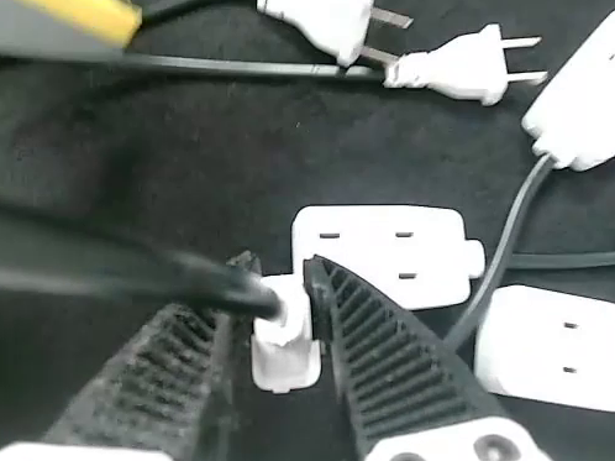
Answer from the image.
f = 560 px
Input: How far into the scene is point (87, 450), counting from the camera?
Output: 3.1 in from the camera.
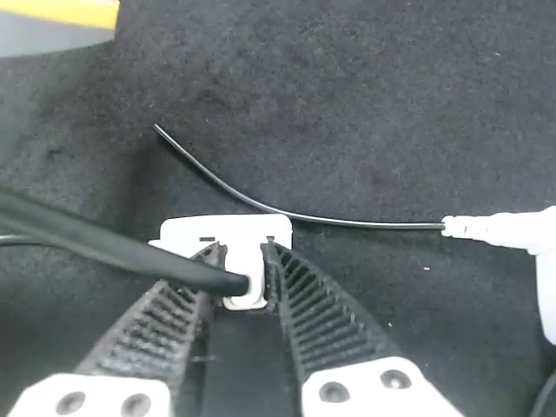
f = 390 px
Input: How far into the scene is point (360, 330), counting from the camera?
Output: 3.6 in from the camera.
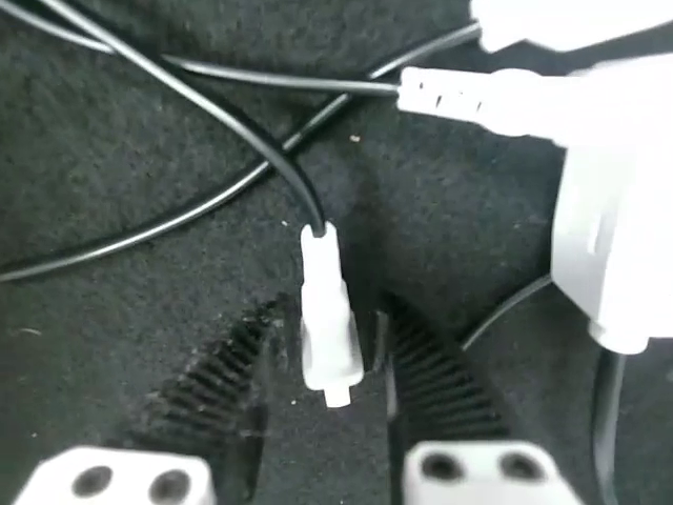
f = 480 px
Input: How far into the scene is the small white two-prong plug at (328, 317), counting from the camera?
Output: 4.3 in from the camera.
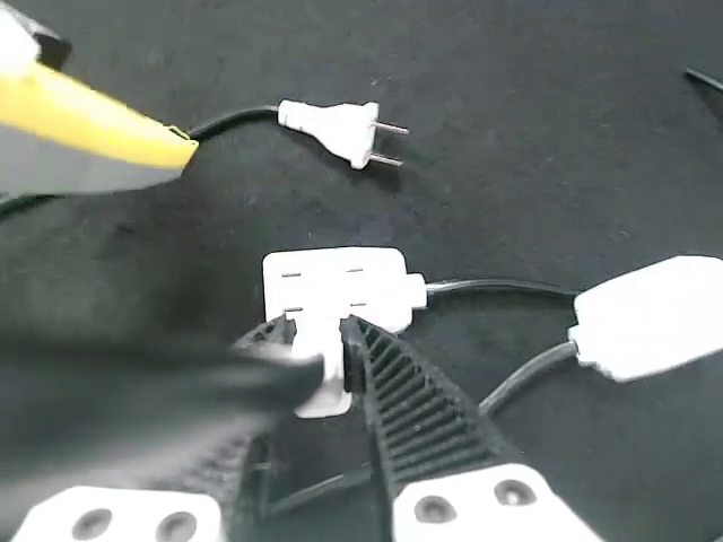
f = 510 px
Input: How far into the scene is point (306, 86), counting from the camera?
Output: 8.7 in from the camera.
